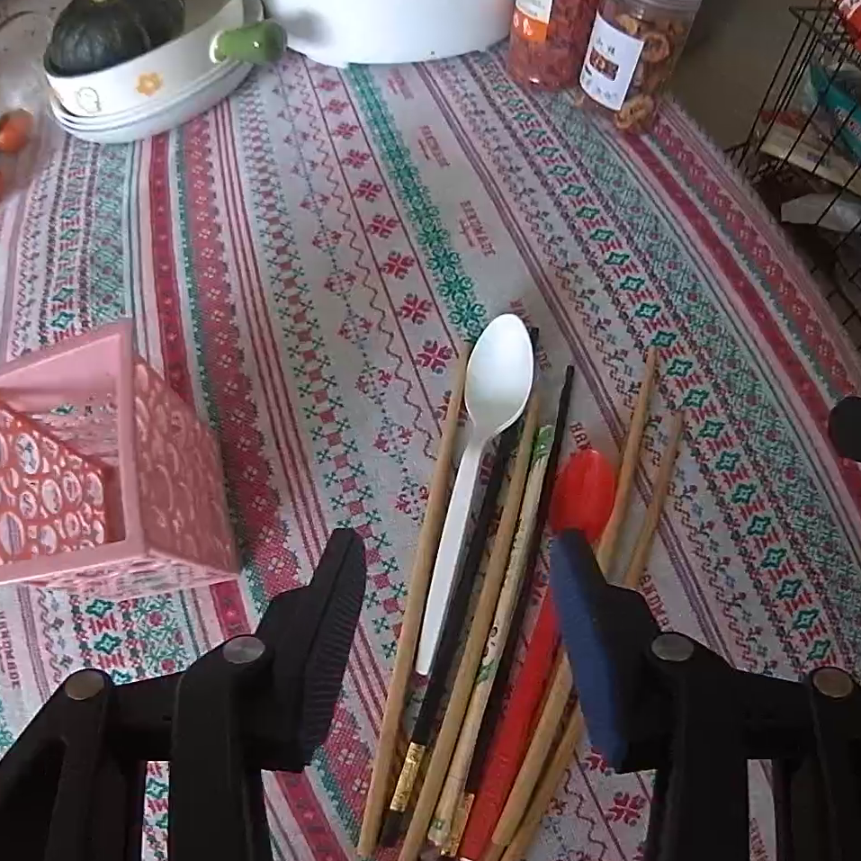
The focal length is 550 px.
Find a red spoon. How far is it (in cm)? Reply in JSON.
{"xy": [582, 494], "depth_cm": 23.6}
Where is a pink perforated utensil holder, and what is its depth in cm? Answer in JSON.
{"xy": [92, 467], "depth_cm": 21.9}
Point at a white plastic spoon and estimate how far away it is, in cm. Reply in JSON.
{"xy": [500, 373], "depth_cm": 25.2}
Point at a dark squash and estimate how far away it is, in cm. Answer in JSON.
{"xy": [137, 40], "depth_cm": 25.2}
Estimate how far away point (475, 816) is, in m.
0.181
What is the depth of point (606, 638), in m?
0.081
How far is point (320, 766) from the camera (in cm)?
19.1
